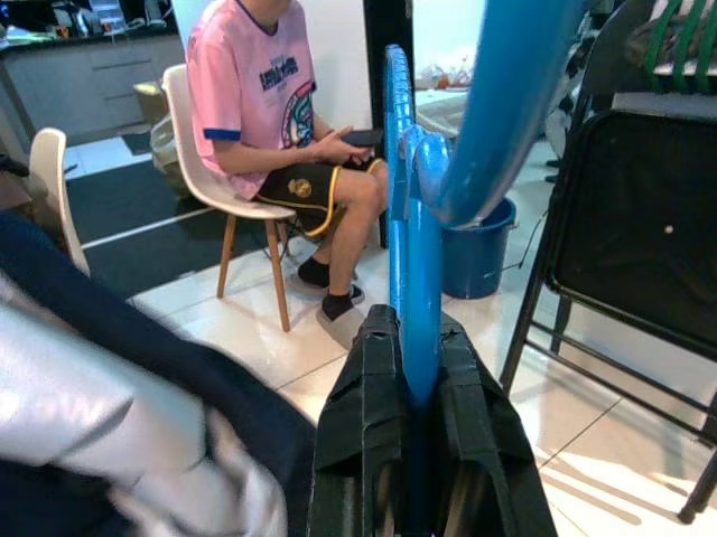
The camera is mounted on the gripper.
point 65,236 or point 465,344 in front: Point 465,344.
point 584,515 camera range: 80.5 cm.
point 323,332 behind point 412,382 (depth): 118.4 cm.
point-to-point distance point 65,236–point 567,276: 89.6 cm.
